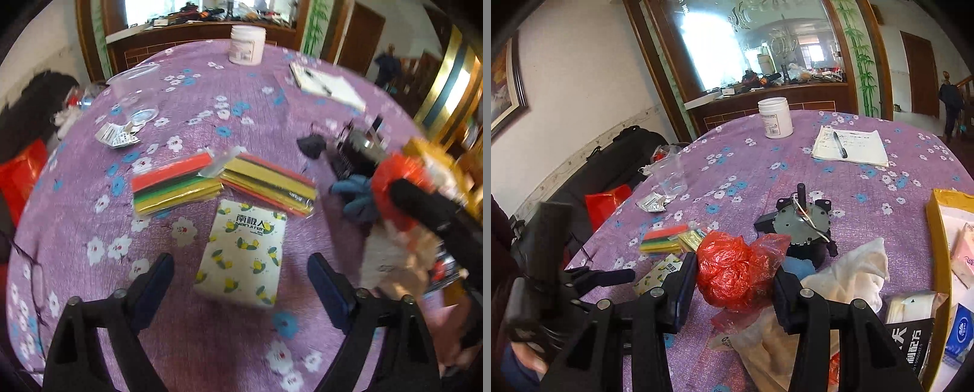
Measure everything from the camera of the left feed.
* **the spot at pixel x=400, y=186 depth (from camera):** 7 cm.
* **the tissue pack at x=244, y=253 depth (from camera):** 12 cm.
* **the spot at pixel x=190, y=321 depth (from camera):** 11 cm.
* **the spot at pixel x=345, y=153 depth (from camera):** 17 cm.
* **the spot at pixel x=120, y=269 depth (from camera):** 13 cm.
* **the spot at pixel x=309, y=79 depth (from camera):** 36 cm.
